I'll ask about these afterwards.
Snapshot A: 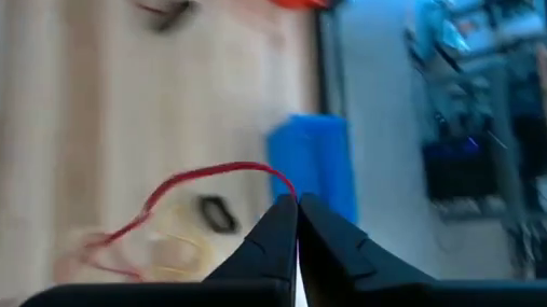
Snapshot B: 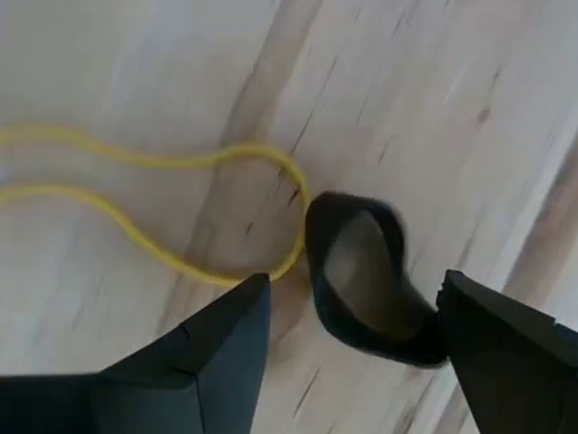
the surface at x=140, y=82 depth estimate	11.3 cm
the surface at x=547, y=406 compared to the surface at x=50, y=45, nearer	The surface at x=547, y=406
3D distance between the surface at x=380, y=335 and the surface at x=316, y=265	2.7 cm
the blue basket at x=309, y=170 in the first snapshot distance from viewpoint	51.6 cm
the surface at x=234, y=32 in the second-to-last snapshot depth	45.8 cm
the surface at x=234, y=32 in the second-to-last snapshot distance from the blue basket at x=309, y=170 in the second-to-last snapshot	21.9 cm
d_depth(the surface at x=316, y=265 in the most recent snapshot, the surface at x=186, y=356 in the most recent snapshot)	5.0 cm
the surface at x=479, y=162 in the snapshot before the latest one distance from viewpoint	259.8 cm
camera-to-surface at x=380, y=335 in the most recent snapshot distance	11.3 cm
